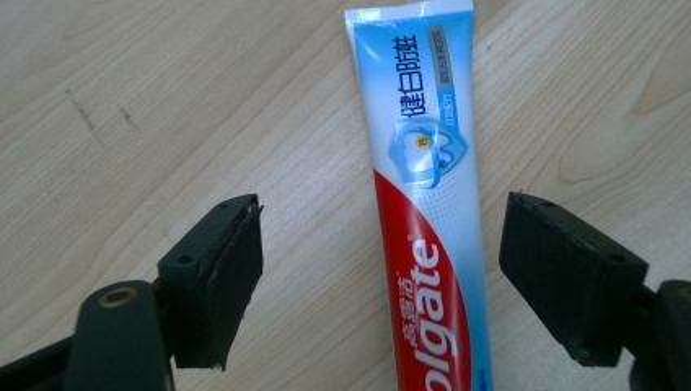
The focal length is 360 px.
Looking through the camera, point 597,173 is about 15.7 centimeters away.
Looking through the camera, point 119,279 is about 19.2 centimeters away.
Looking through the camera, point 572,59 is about 16.0 centimeters away.
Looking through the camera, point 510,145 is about 16.3 centimeters away.
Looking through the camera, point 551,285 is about 8.1 centimeters away.
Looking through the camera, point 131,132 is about 19.4 centimeters away.
